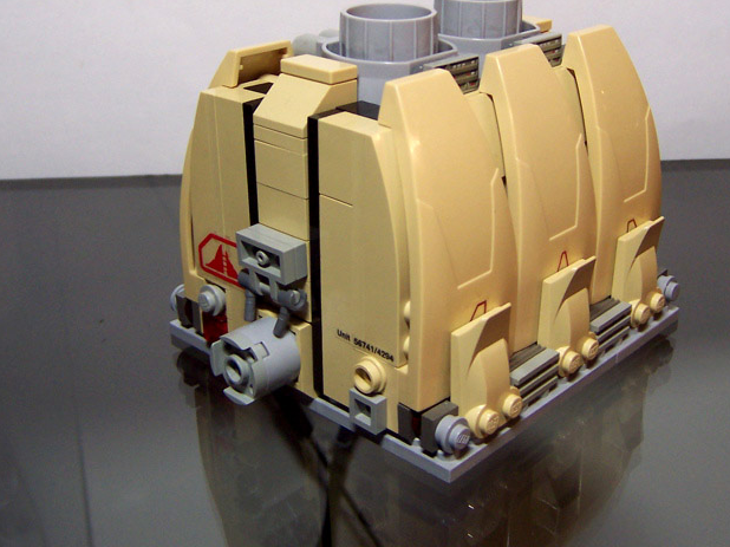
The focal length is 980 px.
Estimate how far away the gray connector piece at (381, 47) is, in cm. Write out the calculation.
Edges: (321, 44), (456, 52)
Actual size ≈ 3.1 cm
Size in pixels = √((456 - 321)² + (52 - 44)²) = 135 px
Depth = focal length × actual size / size in pixels = 980 × 3.1 / 135 = 22.5 cm
